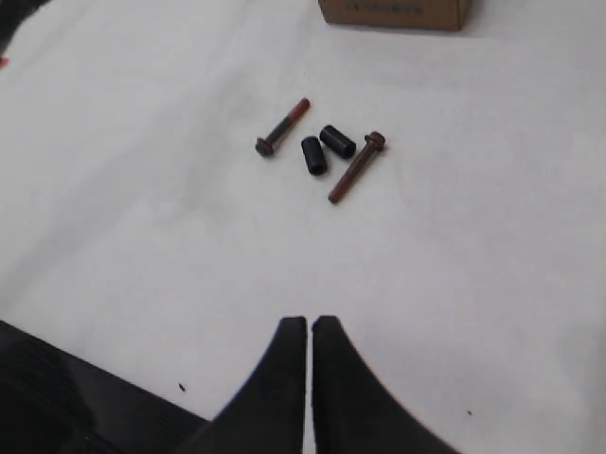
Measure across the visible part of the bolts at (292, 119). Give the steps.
True size ~ 7.6 cm
Edges: (259, 152), (310, 102)
Apparent size = sqrt((310 - 259)**2 + (152 - 102)**2) = 71 px
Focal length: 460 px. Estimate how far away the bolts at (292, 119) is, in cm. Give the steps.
Distance from the camera = focal length * true size / apparent size = 460 * 7.6 / 71 = 49.2 cm
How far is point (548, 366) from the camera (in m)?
0.308
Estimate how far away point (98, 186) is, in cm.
51.6
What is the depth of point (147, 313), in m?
0.421
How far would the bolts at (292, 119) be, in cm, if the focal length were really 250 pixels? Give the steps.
Distance from the camera = focal length * true size / apparent size = 250 * 7.6 / 71 = 26.8 cm
